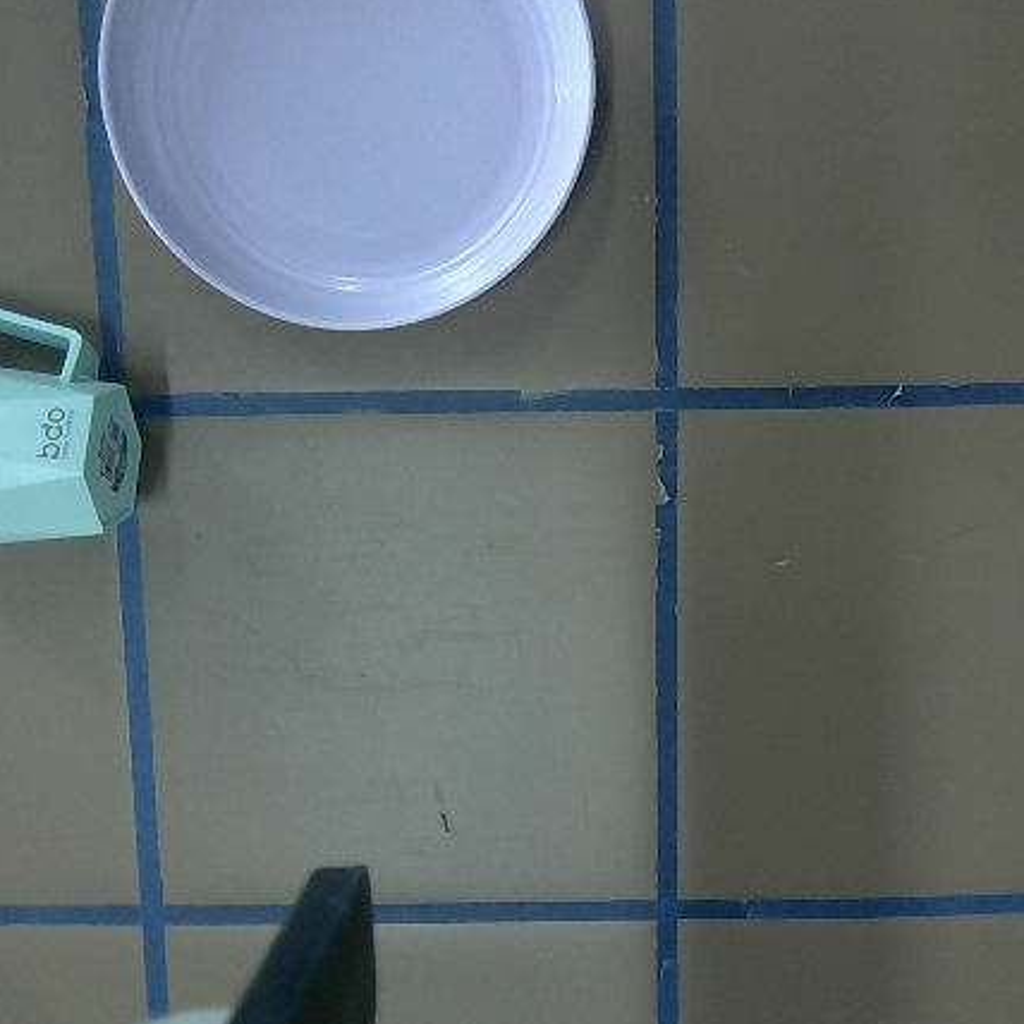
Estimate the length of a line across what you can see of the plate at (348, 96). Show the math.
Physical span ≈ 19.6 cm
Edges: (106, 120), (589, 120)
Span in pixels = 589 - 106 = 483 px
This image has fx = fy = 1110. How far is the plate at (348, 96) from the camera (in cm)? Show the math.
Distance from the camera = focal length * physical span / span in pixels = 1110 * 19.6 / 483 = 45.0 cm
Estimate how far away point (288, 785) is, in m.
0.512
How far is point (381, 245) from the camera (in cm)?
47.2
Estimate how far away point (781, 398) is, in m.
0.488
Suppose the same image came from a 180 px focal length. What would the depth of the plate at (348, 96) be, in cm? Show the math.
Distance from the camera = focal length * physical span / span in pixels = 180 * 19.6 / 483 = 7.3 cm
